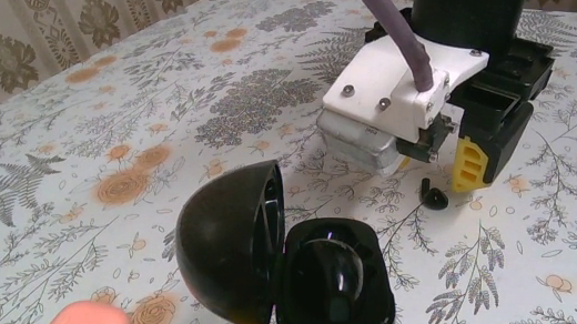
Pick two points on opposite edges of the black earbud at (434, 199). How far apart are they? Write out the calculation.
True span ≈ 2.3 cm
Endpoints: (421, 187), (443, 208)
Apparent span = √((443 - 421)² + (208 - 187)²) = 30 px
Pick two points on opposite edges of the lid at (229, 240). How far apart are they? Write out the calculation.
True span ≈ 2.8 cm
Endpoints: (217, 314), (241, 168)
Apparent span = √((241 - 217)² + (314 - 168)²) = 148 px
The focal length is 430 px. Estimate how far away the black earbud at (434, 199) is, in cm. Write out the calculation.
Depth = focal length × true span / apparent span = 430 × 2.3 / 30 = 33.0 cm
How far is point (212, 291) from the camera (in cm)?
7.0
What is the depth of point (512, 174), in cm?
32.2
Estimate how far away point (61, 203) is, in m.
0.348
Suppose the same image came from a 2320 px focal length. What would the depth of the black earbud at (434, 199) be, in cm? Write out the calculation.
Depth = focal length × true span / apparent span = 2320 × 2.3 / 30 = 177.9 cm
